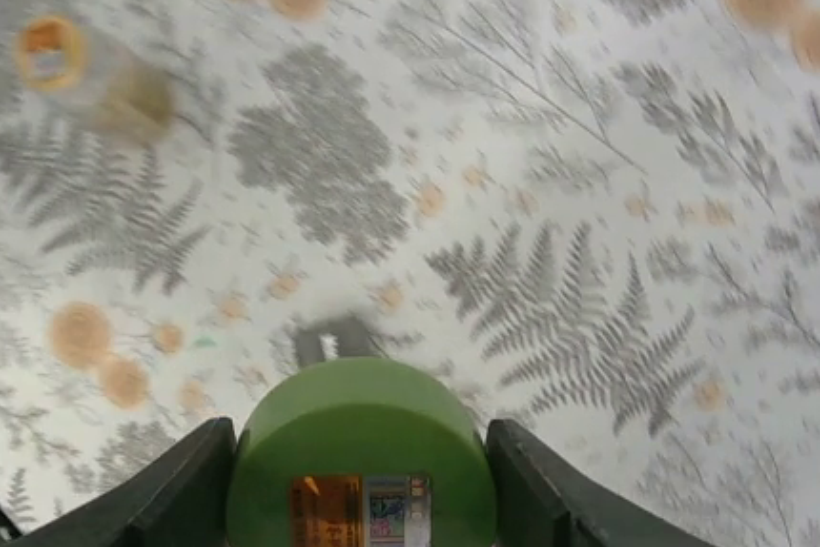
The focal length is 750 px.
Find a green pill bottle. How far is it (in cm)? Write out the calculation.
Position in the image: (361, 502)
Endpoints: (229, 491), (494, 491)
Span in the image = 494 - 229 = 265 px
Real span ≈ 4.6 cm
Distance = focal length * real span / span in the image = 750 * 4.6 / 265 = 13.0 cm
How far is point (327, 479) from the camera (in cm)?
13.0
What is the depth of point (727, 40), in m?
0.39
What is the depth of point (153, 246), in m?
0.45
